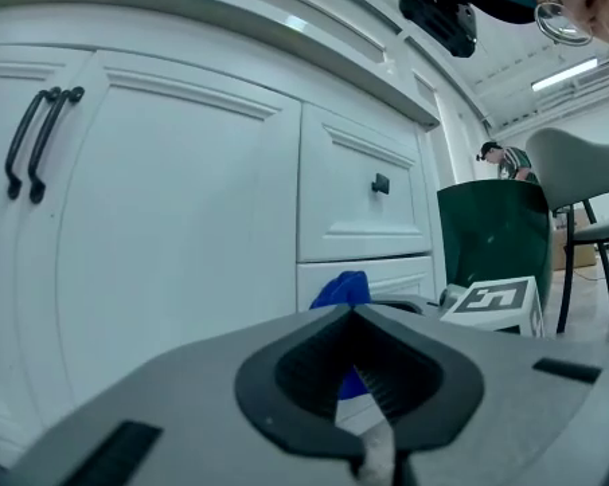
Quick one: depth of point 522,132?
About 204.4 centimetres from the camera.
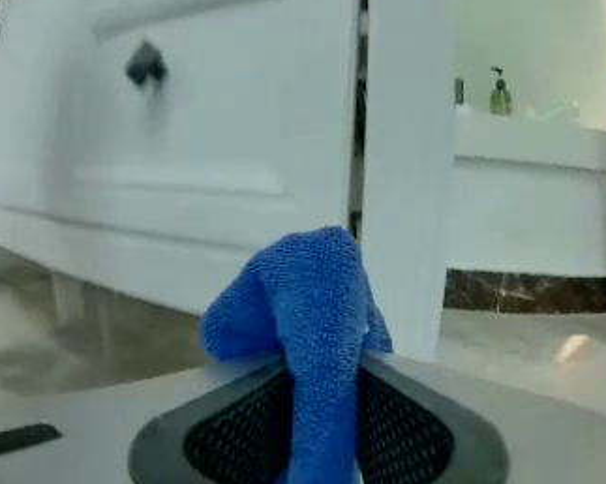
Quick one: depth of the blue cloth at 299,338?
About 9.5 centimetres from the camera.
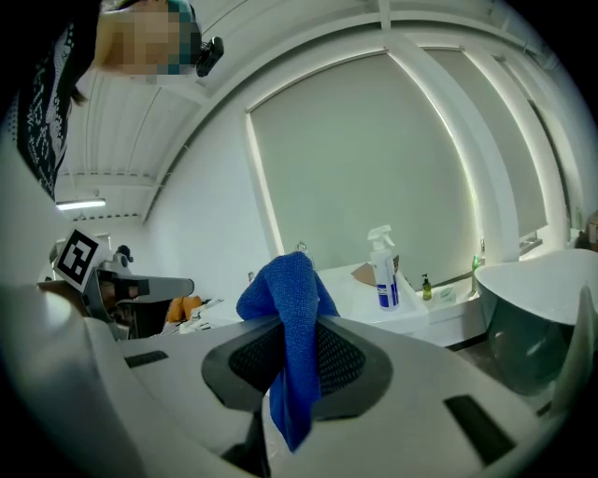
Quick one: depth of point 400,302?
About 35.4 centimetres from the camera.
